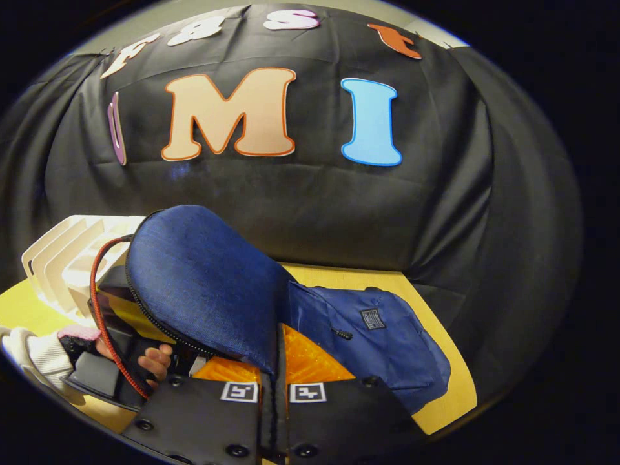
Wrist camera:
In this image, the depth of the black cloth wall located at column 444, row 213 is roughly 22.2 inches.
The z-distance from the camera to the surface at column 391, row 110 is 18.4 inches.
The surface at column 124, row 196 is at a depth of 19.8 inches.
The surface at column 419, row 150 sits 20.0 inches from the camera.
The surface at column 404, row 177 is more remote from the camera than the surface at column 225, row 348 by 17.8 inches.
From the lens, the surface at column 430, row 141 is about 19.6 inches away.
